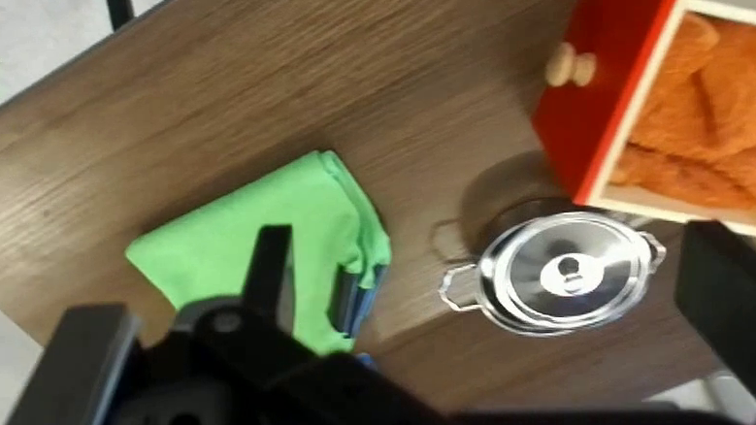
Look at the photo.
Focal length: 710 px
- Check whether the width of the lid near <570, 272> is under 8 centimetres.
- No
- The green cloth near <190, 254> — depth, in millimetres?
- 469 millimetres
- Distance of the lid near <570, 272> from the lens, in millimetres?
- 469 millimetres
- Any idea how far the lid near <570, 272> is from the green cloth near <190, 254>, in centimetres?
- 25.0 centimetres
